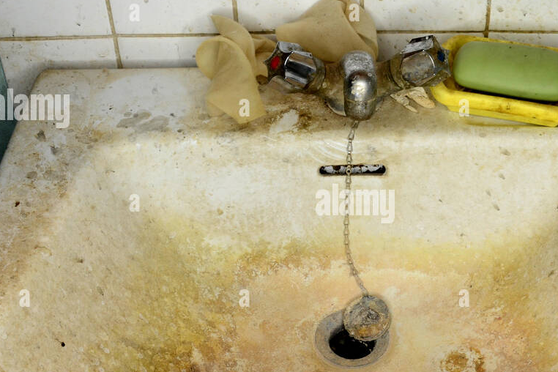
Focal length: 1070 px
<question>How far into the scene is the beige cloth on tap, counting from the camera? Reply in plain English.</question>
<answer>Approximately 85.7 cm.</answer>
